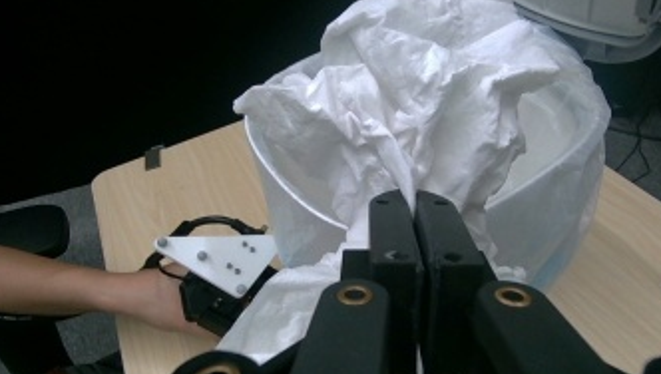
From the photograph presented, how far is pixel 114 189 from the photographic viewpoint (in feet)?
2.00

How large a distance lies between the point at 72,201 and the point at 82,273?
1.38 meters

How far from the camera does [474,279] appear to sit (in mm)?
73

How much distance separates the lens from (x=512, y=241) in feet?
0.70

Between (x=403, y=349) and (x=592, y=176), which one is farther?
(x=592, y=176)

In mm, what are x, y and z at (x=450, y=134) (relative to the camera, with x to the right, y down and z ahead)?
(37, -16, 130)

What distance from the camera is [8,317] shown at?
42.1 centimetres

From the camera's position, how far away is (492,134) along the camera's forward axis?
4.91 inches

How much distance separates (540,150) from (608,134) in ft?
4.98

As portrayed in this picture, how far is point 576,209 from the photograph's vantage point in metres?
0.23

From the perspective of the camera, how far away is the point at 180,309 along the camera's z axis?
0.38 m

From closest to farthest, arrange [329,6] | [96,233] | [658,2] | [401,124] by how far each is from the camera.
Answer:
[401,124] → [658,2] → [329,6] → [96,233]

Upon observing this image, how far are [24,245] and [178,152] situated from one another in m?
0.22

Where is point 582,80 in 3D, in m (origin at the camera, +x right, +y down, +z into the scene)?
(0.156, -0.066, 0.257)

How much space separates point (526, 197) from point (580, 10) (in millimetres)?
137

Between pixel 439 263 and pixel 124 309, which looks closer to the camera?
pixel 439 263

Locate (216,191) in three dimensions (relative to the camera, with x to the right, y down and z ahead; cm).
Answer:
(-15.0, 0.7, 58.6)

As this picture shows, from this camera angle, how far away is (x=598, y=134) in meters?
0.23

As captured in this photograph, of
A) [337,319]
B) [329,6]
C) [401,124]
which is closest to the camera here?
[337,319]

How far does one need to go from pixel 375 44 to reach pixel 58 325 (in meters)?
1.42

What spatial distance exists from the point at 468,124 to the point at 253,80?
3.882ft

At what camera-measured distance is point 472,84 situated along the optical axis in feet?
0.42

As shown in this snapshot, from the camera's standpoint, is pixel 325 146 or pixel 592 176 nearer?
pixel 325 146
